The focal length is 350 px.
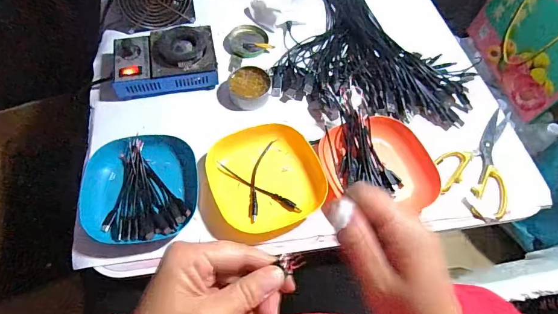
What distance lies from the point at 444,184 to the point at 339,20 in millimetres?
319

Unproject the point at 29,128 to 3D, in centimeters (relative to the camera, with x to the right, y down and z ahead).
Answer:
(-64.3, -7.3, 85.7)

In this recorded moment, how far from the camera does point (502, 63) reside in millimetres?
929

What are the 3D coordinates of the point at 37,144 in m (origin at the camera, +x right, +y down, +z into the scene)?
(-0.637, -0.032, 0.879)

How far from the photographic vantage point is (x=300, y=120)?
0.524 meters

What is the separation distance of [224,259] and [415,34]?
21.45 inches

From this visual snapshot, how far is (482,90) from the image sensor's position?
0.563 metres

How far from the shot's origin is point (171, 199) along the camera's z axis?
43.3 cm

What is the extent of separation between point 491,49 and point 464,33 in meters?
0.106

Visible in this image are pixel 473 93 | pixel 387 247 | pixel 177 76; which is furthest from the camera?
pixel 473 93

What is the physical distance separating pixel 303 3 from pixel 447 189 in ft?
1.298

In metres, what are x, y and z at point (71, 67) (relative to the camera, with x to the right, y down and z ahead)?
(-0.547, -0.234, 0.881)

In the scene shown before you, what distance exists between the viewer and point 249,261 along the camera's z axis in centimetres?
24.4

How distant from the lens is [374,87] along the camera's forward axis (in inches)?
20.33

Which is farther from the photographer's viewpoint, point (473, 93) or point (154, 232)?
point (473, 93)

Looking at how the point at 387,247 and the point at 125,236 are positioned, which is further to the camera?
the point at 125,236

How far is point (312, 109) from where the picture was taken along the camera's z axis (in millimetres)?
530

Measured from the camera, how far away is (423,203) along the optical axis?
44.6 centimetres

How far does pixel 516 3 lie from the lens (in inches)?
34.23

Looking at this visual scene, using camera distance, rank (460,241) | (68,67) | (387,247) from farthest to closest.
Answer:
1. (460,241)
2. (68,67)
3. (387,247)

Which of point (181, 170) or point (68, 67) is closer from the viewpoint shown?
point (181, 170)

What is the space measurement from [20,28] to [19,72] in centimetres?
10.9

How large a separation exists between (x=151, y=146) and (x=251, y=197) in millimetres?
150
